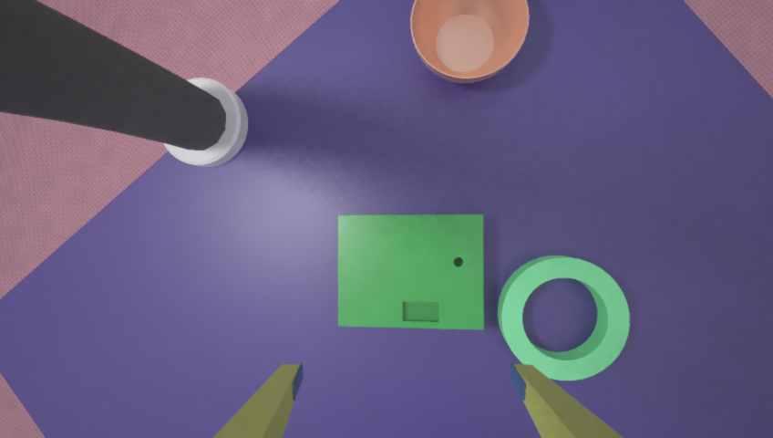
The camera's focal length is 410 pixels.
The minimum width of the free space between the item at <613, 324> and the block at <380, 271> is 0.017 metres.
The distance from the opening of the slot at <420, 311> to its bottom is 0.006 metres.
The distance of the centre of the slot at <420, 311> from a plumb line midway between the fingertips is 0.028 metres.
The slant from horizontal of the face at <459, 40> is 0°.
